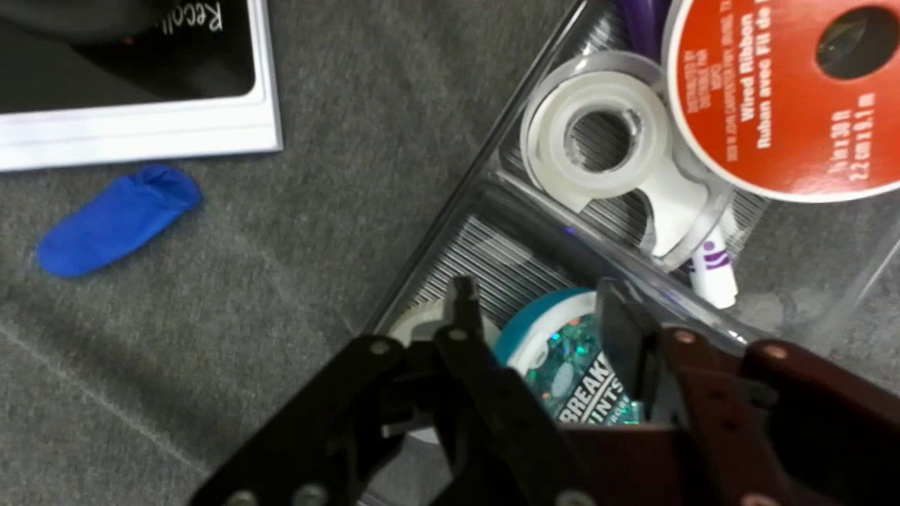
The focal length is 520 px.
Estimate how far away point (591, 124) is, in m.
0.218
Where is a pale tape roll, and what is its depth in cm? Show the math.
Pixel: (598, 90)
Edge pixels: (536, 102), (704, 204)
Size in pixels = √((704 − 536)² + (204 − 102)²) = 197 px
Real size ≈ 8.4 cm
Depth = focal length × real size ÷ size in pixels = 520 × 8.4 ÷ 197 = 22.2 cm
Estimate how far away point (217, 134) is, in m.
0.204
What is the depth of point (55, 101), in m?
0.198
